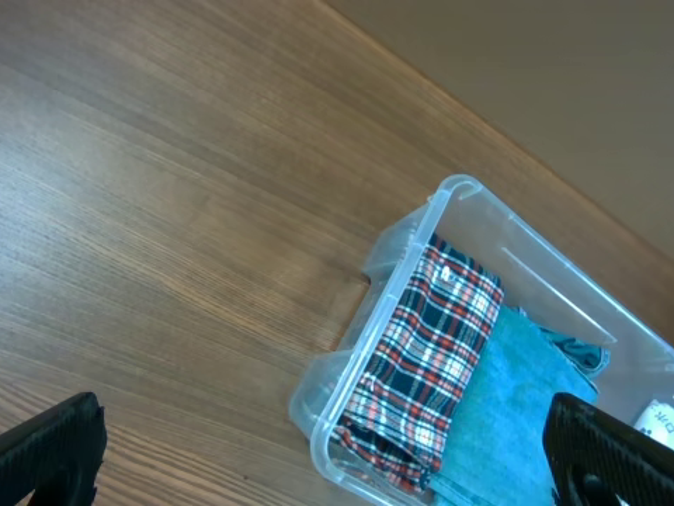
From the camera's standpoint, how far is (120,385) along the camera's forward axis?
15.55 inches

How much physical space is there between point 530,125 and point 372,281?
29.5cm

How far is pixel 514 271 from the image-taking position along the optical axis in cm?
47.9

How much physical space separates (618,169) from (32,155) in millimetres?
658

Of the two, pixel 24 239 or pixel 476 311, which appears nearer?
pixel 24 239

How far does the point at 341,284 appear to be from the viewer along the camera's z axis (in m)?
0.489

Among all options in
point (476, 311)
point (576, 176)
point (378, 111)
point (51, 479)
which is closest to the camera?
point (51, 479)

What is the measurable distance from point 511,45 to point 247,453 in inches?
19.60

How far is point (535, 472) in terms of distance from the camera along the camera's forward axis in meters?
0.478

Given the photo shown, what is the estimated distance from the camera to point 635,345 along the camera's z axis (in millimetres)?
496

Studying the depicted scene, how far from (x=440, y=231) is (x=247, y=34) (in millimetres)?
298

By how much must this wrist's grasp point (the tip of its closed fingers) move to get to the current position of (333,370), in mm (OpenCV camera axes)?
(-1, 62, 280)

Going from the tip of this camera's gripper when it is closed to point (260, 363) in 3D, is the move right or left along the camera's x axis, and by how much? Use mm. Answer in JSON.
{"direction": "left", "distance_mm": 72}

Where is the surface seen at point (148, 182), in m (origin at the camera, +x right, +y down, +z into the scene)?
(-0.181, -0.068, 0.431)

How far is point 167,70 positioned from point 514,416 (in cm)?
50.8

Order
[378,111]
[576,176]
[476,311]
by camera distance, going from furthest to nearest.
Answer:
1. [576,176]
2. [378,111]
3. [476,311]

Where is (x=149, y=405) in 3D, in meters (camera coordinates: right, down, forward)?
(-0.168, 0.136, 0.402)

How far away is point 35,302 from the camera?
0.381 meters

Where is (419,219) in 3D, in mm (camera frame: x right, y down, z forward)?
(70, -28, 393)

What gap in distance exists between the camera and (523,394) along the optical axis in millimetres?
493

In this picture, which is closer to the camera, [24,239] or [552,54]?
[24,239]

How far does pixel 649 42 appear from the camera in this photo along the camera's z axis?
43.2 cm

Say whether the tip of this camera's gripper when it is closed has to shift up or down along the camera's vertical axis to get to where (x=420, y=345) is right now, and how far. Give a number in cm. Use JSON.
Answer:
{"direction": "down", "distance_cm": 5.4}

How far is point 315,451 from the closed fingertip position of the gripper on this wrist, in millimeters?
250

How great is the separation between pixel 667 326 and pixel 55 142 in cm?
81.5

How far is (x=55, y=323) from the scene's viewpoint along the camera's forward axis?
1.260 ft

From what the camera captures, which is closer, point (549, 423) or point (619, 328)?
point (549, 423)
